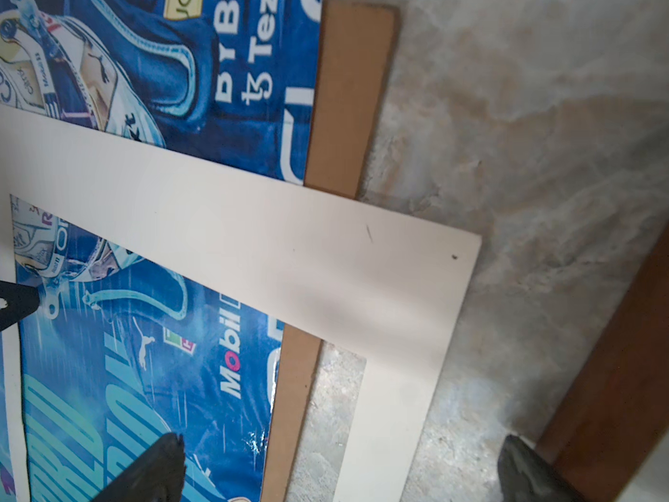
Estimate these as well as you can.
> Work out how far the backing board at x=348, y=109 is from the camera's viewpoint. Give it in centimeters.
about 11.1 cm
> Work out how far the surface at x=373, y=56 is from the camera's viewpoint. Give it in centimeters.
about 10.6 cm
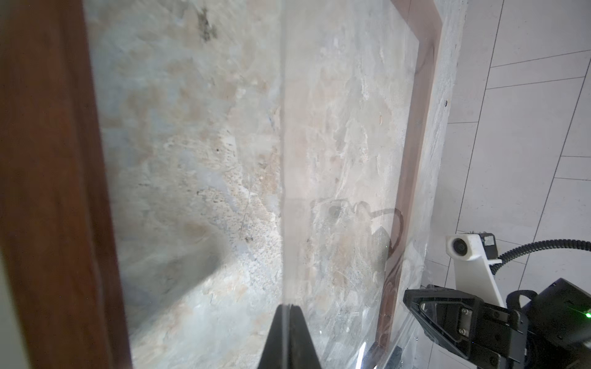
> Work out how far the surface at x=453, y=73 is from the camera's viewpoint. Give it in centimeters.
about 40.0 cm
> Work out how far the surface at x=114, y=57 is from the camera's viewpoint. Give it in centimeters.
about 6.5 cm
